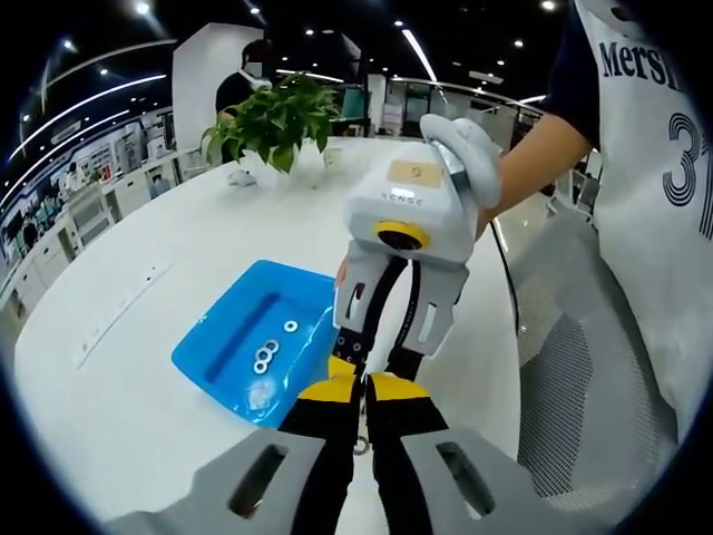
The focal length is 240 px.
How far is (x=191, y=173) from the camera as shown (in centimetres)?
181.4

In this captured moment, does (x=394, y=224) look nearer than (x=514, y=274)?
Yes

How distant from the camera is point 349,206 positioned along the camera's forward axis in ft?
0.38

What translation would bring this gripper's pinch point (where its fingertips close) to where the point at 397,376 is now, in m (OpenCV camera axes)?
(0.021, 0.013, 0.030)

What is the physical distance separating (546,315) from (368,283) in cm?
30.9

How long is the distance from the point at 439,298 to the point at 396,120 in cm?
687.2

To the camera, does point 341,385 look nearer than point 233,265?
Yes

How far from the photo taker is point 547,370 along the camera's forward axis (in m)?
0.22

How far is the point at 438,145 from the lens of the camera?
0.370 ft

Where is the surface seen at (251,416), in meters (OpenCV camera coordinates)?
(-0.080, 0.107, 0.134)

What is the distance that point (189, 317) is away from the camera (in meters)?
0.26

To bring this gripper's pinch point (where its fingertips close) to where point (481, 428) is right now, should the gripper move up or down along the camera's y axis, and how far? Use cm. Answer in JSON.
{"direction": "down", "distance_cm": 9.6}

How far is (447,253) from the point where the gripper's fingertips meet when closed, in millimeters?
80

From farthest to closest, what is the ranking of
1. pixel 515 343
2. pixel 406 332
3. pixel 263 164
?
1. pixel 263 164
2. pixel 515 343
3. pixel 406 332

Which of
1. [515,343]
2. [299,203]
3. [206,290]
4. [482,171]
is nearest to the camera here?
[482,171]

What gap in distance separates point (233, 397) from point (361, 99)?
1910 millimetres

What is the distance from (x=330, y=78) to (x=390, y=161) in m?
5.74

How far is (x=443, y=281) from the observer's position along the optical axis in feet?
0.49

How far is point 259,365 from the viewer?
0.705ft

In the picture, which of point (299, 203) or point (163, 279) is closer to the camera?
point (163, 279)

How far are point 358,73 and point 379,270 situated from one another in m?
2.11

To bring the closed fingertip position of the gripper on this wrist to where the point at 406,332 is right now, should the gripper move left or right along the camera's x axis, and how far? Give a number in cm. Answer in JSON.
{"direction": "right", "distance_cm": 2.6}

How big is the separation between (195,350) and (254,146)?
1.581 feet

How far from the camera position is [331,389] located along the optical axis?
9.4 centimetres

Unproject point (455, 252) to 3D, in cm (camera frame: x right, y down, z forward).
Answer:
(5.1, -0.9, 12.0)

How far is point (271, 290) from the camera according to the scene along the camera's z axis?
29.2 centimetres

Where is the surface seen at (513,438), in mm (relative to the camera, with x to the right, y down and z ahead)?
(152, 168, 152)
